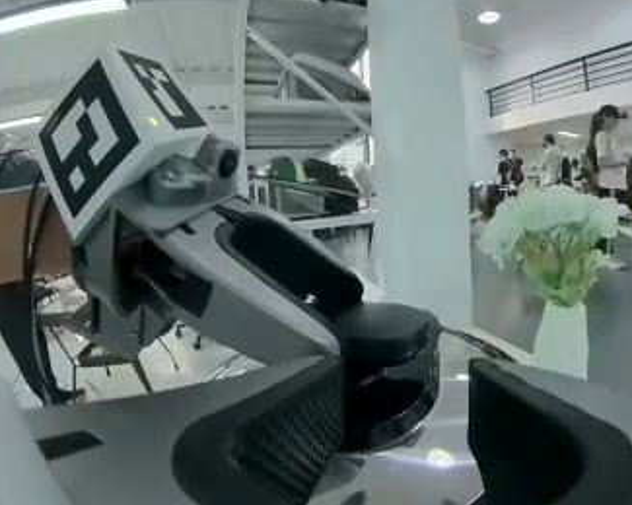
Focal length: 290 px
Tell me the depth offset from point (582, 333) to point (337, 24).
83.1 cm.
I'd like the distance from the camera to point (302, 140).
169.0 cm.
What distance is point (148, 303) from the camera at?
15.8 cm.
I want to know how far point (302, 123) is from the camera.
128.3 cm.
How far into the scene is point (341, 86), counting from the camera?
110.6 cm.
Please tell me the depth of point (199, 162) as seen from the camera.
16.7 cm.
